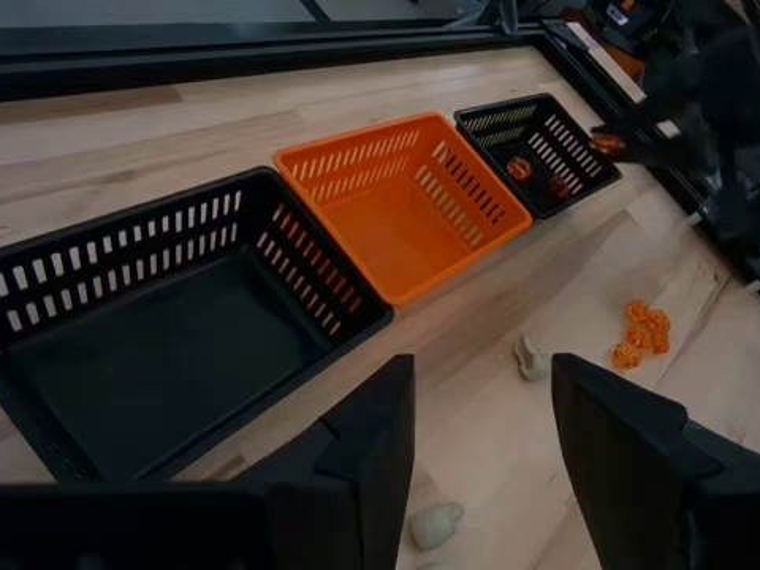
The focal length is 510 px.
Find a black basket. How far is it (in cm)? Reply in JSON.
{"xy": [148, 322], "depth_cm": 26.3}
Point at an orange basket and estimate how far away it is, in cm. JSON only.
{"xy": [404, 195], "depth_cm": 40.6}
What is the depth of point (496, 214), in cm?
38.6
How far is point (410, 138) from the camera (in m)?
0.386
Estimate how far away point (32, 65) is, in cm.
29.1
